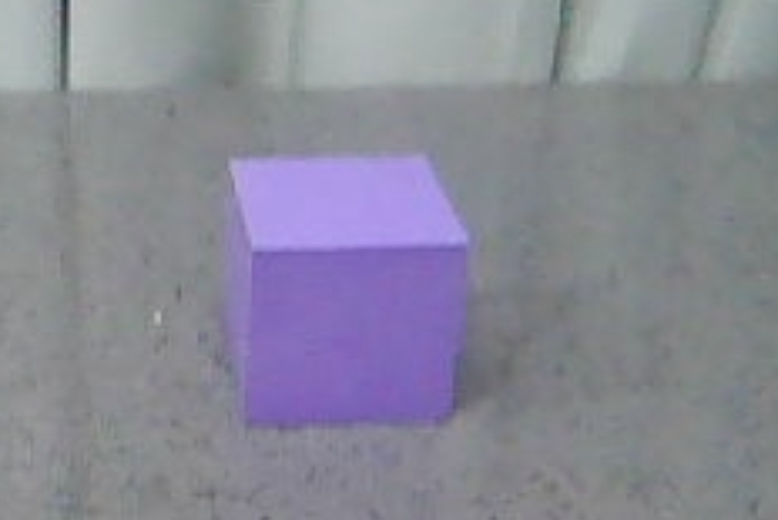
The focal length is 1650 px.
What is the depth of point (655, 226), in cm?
59.5
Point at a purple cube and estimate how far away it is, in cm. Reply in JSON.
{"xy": [350, 253], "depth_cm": 44.9}
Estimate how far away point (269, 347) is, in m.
0.465
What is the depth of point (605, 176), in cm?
63.0
